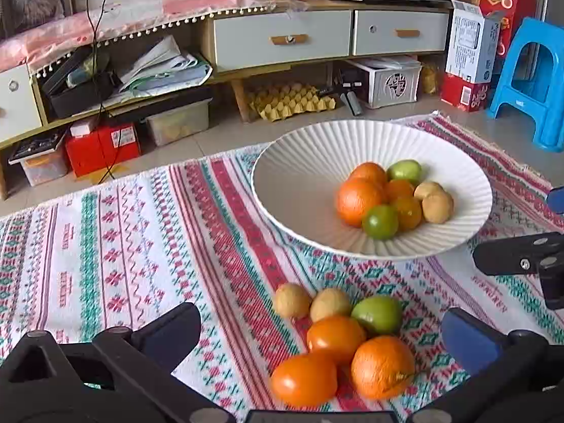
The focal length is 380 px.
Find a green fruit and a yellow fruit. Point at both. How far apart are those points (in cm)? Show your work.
Green fruit: pixel (379, 314), depth ≈ 23.6 cm
Yellow fruit: pixel (291, 301), depth ≈ 24.4 cm
Gap in the image plane ≈ 5.7 cm
Depth gap = 24.4 − 23.6 = 0.8 cm
Total distance = √(gap in the image plane² + depth gap²) = √(5.7² + 0.8²) = 5.8 cm
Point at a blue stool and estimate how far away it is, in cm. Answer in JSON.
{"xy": [554, 76], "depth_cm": 110.3}
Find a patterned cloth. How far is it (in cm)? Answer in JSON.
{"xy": [85, 262], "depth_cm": 28.3}
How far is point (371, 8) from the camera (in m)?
1.16
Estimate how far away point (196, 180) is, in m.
0.37
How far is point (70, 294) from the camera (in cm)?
25.4
